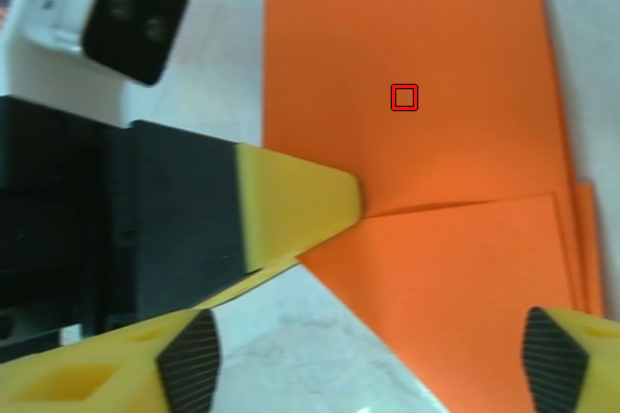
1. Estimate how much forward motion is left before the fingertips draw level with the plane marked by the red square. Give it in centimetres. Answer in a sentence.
Moving straight along its axis, the tool tip reaches the level of the plane marked by the red square after 7.3 centimeters.
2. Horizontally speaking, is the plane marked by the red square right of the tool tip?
yes
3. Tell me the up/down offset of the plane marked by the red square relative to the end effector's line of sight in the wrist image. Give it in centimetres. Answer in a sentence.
From the hand camera's perspective, the plane marked by the red square is offset from the gripper centerline by 2.4 centimeters up.
